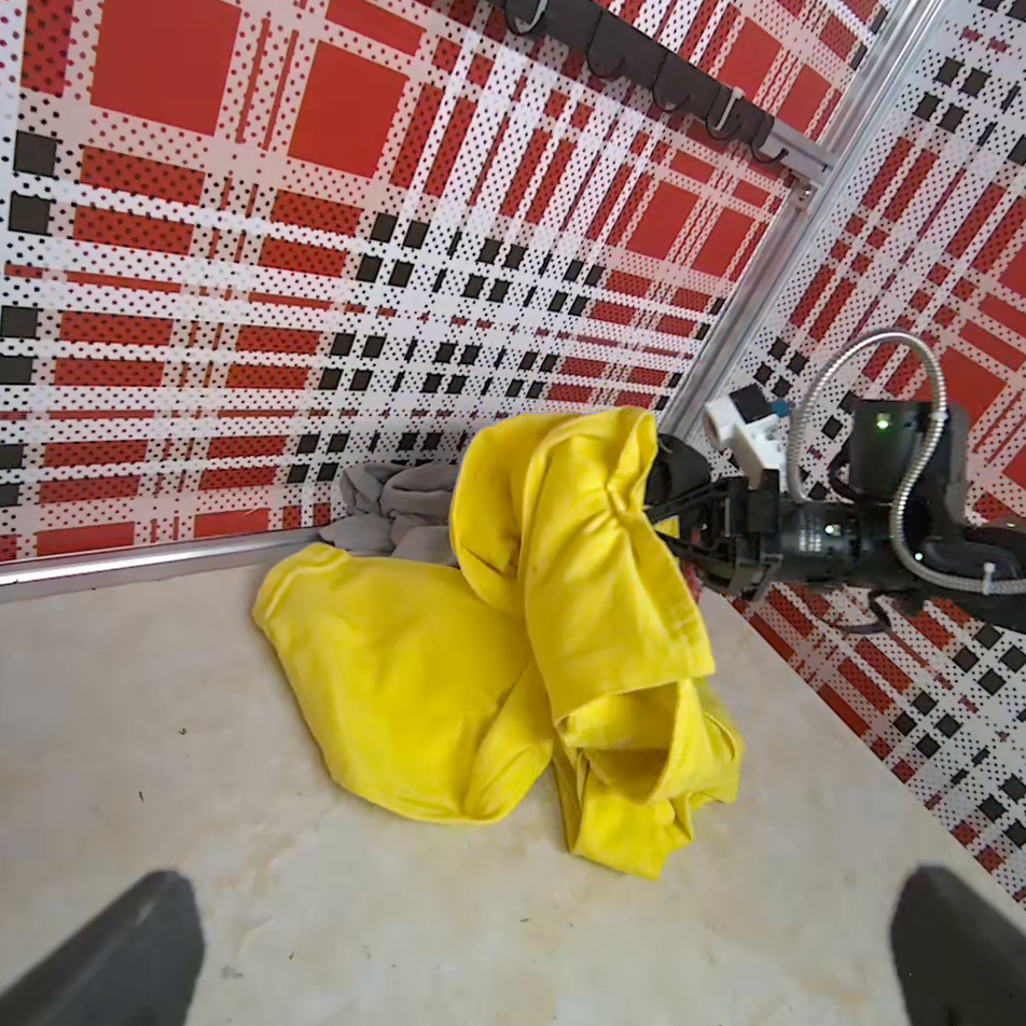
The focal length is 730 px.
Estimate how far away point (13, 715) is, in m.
0.438
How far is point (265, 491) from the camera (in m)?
0.667
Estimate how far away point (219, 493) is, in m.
0.635
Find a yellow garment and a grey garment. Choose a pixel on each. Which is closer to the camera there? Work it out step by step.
Yellow garment: at (512, 660), depth ≈ 55.9 cm
Grey garment: at (397, 498), depth ≈ 72.1 cm
Depths: 55.9 < 72.1
Closer to the camera: yellow garment
